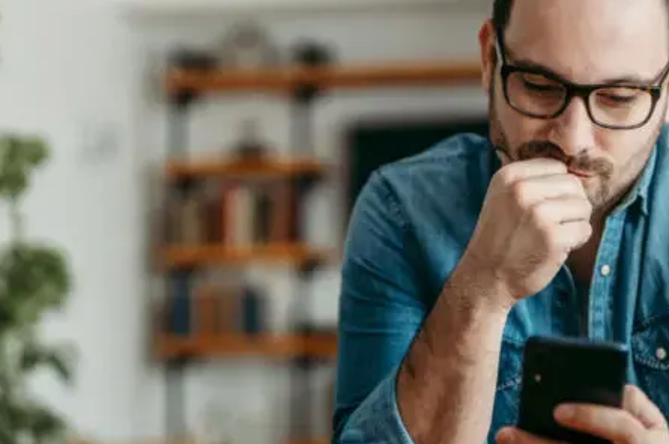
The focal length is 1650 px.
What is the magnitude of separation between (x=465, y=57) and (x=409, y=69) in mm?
289

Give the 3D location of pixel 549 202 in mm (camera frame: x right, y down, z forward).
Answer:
(193, -18, 1486)

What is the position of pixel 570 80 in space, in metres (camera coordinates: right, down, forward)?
(0.23, -0.14, 1.64)

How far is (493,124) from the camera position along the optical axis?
68.2 inches

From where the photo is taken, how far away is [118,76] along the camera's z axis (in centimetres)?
775

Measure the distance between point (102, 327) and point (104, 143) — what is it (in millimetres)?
821

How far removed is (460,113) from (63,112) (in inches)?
74.1

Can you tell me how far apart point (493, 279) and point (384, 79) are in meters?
6.26

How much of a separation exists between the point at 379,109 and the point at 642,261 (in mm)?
6138

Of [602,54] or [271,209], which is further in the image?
[271,209]

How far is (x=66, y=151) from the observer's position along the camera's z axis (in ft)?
23.0

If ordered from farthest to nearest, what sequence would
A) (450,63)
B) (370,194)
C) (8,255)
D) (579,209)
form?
(450,63), (8,255), (370,194), (579,209)

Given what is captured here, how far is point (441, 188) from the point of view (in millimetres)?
1812

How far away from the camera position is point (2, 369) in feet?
12.1

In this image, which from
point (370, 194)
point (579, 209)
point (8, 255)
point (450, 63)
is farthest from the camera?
point (450, 63)

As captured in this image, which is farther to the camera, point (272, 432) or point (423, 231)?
point (272, 432)

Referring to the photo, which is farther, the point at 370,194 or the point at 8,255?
the point at 8,255

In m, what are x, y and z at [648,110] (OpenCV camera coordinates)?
(0.32, -0.11, 1.66)

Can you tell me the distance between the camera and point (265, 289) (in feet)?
25.6

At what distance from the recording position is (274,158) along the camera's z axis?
779 centimetres

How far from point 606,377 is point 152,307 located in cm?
683

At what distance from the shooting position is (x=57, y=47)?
22.8ft

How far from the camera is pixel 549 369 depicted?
51.1 inches
